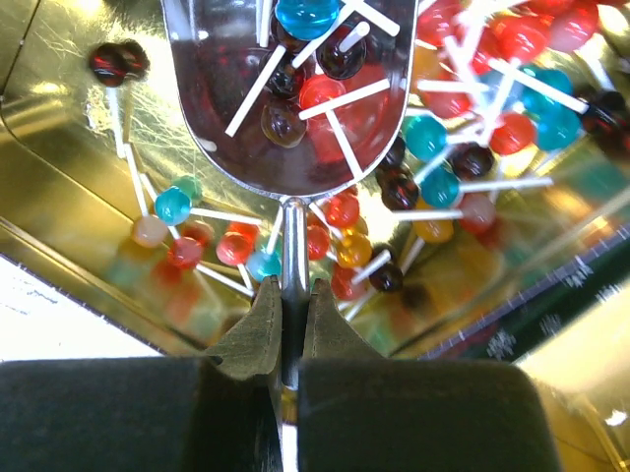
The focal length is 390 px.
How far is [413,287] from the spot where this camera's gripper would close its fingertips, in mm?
48

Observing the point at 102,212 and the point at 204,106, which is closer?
the point at 204,106

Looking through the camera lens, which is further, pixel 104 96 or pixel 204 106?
pixel 104 96

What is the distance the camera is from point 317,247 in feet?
0.519

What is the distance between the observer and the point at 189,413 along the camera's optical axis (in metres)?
0.034

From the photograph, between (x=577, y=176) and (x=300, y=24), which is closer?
(x=300, y=24)

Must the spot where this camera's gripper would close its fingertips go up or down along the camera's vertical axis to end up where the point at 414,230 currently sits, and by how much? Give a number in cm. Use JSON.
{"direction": "up", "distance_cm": 2.3}

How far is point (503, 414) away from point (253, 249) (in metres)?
0.141

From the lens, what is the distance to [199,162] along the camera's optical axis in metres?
0.153

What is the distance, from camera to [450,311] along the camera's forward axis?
138 mm

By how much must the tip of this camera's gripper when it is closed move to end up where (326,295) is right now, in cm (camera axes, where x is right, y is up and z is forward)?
(0.9, 0.2, -2.7)

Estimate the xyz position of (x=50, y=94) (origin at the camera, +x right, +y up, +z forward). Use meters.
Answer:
(-0.101, 0.054, 0.145)

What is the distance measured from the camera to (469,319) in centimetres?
12.9

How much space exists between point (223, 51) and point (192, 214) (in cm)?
7.5

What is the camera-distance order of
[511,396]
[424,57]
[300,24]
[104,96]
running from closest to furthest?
[511,396] < [300,24] < [424,57] < [104,96]

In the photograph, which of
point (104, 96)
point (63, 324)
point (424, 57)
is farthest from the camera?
point (63, 324)

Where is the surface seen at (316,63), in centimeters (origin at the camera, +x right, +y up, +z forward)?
(0.0, 4.9, 10.8)

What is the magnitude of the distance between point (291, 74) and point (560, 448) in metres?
0.238

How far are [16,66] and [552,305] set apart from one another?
0.671 feet

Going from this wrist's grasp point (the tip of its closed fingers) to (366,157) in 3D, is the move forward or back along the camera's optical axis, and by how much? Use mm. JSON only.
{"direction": "back", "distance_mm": 42}

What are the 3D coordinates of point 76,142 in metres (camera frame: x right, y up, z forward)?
(-0.096, 0.038, 0.153)

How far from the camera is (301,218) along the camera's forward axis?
111mm

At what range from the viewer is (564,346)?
19.2cm

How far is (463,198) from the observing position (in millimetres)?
142

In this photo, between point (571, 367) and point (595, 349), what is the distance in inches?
0.59

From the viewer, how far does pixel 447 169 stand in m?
0.140
